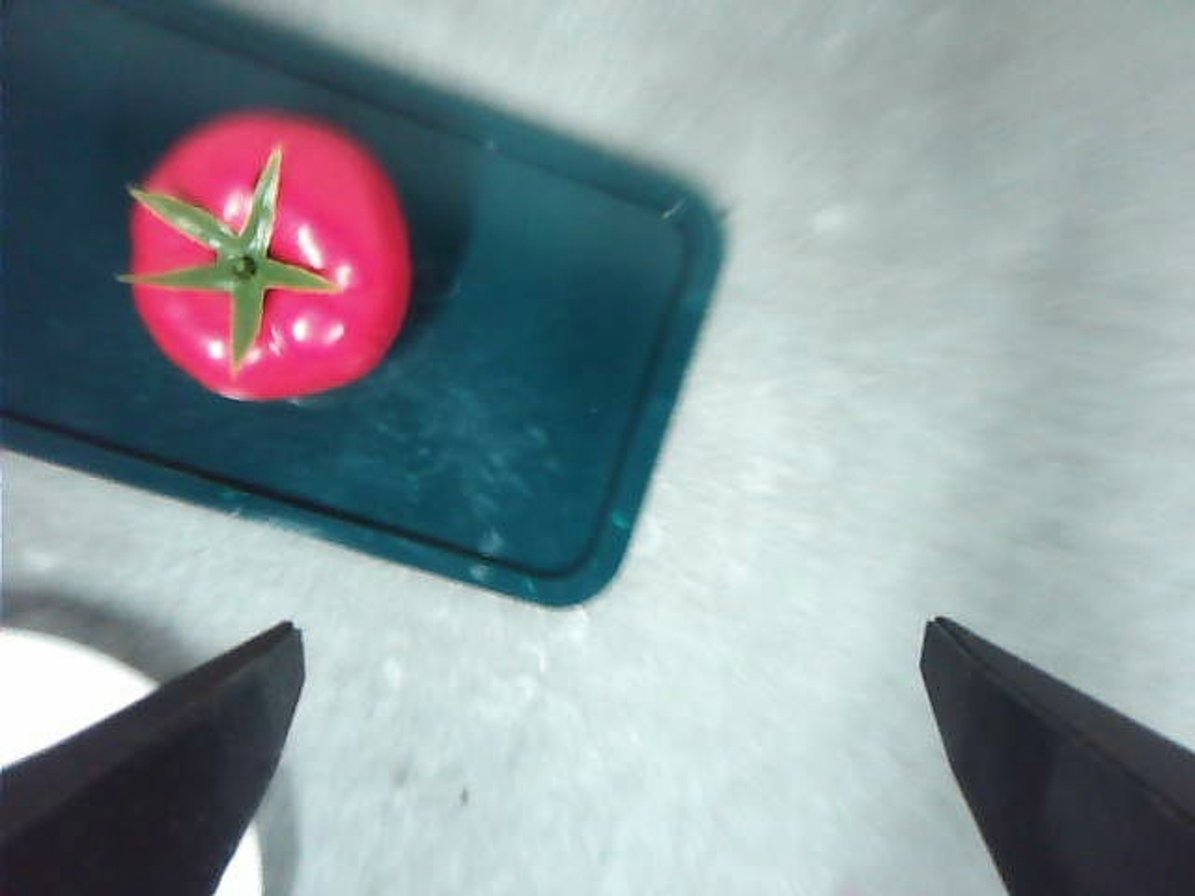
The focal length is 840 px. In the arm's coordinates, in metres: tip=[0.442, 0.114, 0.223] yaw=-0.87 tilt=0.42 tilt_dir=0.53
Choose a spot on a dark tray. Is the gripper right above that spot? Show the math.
Dark tray: pixel (488, 462)
Spot straight below the gripper: (570, 547)
Error right in the picture ≈ -0.030 m
Error up in the picture ≈ 0.031 m
Picture right, in the arm's axes = (cos(yaw), sin(yaw)) = (cos(-0.87), sin(-0.87)) = (0.645, -0.764)
Picture up, in the arm's axes = (-sin(yaw), cos(yaw)) = (0.764, 0.645)
Move = error right * picture right + error up * picture up = -0.030 * (0.645, -0.764) + 0.031 * (0.764, 0.645) = (0.004, 0.043) m
New position = tip + move = (0.442, 0.114) + (0.004, 0.043) = (0.446, 0.157) m
Distance to move = sqrt(0.004^2 + 0.043^2) = 0.043 m
Lined up (within 0.02 m)? 0.043 >= 0.02, so no
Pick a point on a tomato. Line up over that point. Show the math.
Tomato: pixel (271, 251)
Spot straight below the gripper: (570, 547)
Error right in the picture ≈ -0.087 m
Error up in the picture ≈ 0.086 m
Picture right, in the arm's axes = (cos(yaw), sin(yaw)) = (cos(-0.87), sin(-0.87)) = (0.645, -0.764)
Picture up, in the arm's axes = (-sin(yaw), cos(yaw)) = (0.764, 0.645)
Move = error right * picture right + error up * picture up = -0.087 * (0.645, -0.764) + 0.086 * (0.764, 0.645) = (0.010, 0.122) m
New position = tip + move = (0.442, 0.114) + (0.010, 0.122) = (0.452, 0.236) m
Distance to move = sqrt(0.010^2 + 0.122^2) = 0.122 m
Lined up already (within 0.02 m)? 0.122 >= 0.02, so no
